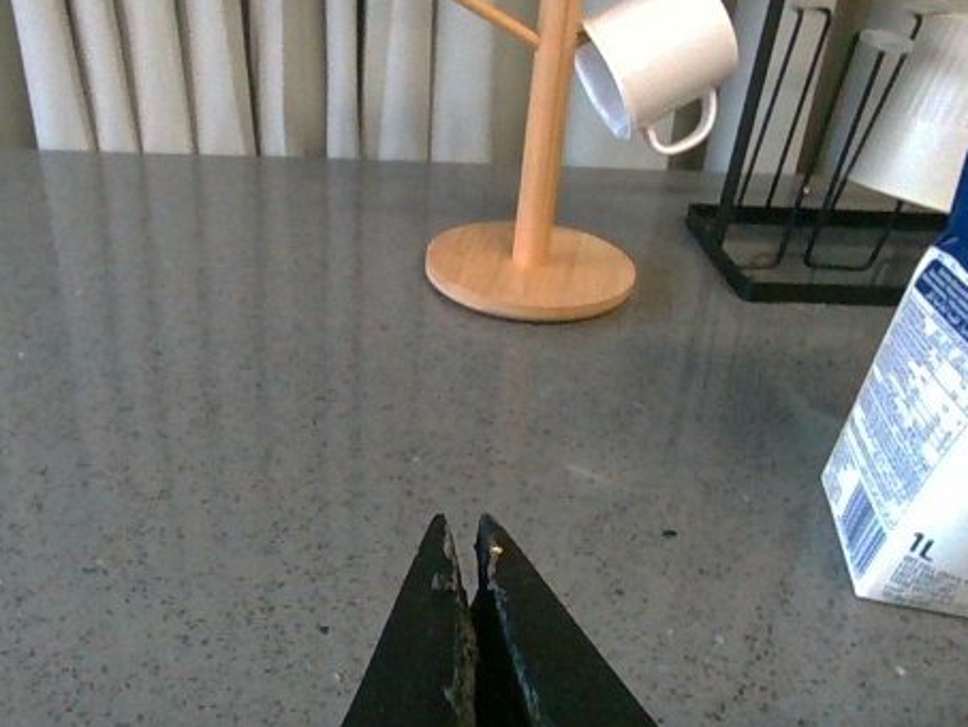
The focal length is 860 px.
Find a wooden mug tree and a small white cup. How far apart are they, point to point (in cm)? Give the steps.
Wooden mug tree: pixel (539, 103), depth ≈ 46.8 cm
Small white cup: pixel (659, 48), depth ≈ 44.0 cm
Gap across the image ≈ 6.1 cm
Depth gap = 46.8 - 44.0 = 2.8 cm
Total distance = sqrt(gap across the image^2 + depth gap^2) = sqrt(6.1^2 + 2.8^2) = 6.7 cm
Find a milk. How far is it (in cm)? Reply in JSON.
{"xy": [966, 403], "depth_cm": 26.4}
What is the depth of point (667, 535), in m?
0.330
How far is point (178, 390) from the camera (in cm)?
40.9
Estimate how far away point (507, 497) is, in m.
0.347
